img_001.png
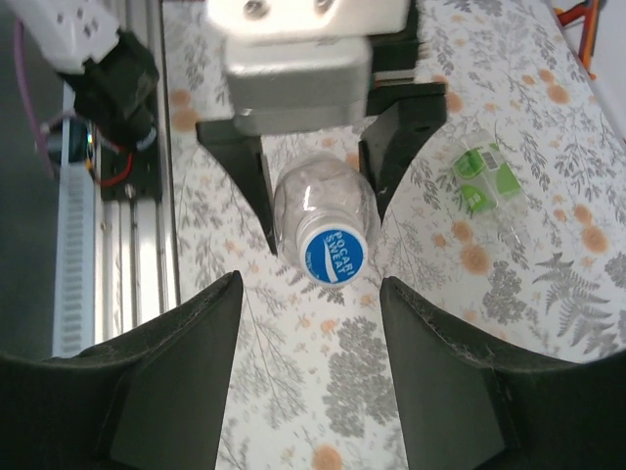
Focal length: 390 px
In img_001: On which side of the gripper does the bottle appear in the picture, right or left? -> right
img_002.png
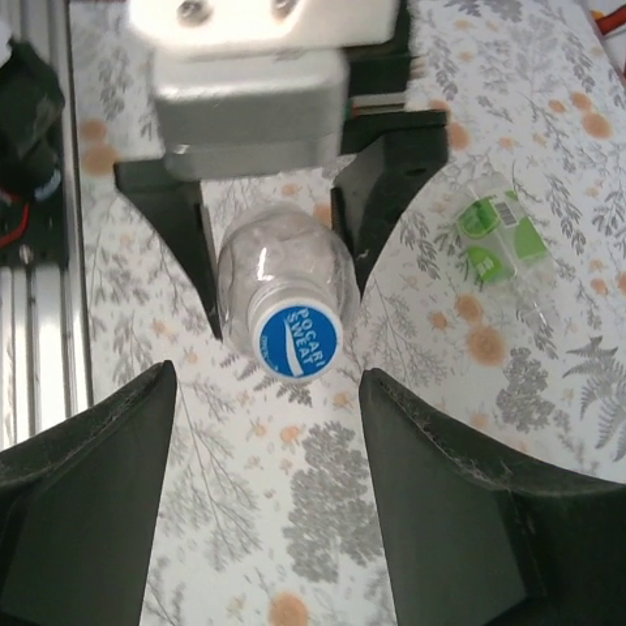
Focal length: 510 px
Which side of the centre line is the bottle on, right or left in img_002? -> right
